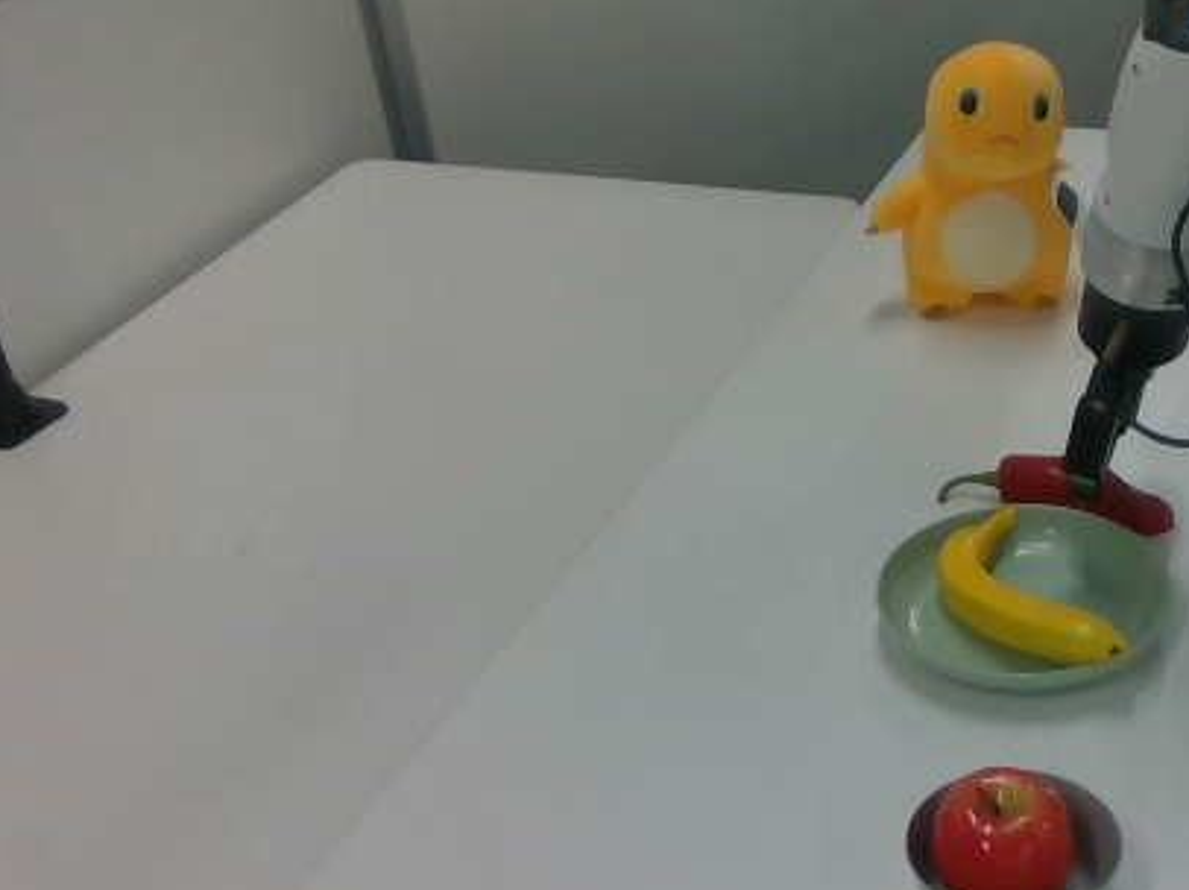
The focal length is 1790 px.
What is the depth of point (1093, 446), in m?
1.174
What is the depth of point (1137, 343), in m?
1.145
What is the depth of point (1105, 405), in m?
1.156
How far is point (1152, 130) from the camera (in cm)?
102.7
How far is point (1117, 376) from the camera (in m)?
1.168
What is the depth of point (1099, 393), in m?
1.166
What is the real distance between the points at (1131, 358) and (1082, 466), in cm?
8.1
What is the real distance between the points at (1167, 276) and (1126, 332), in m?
0.056
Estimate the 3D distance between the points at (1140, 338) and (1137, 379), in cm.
5.3
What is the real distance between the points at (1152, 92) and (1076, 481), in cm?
29.5
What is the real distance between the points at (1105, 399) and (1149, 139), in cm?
18.8
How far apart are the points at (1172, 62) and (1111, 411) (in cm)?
23.7
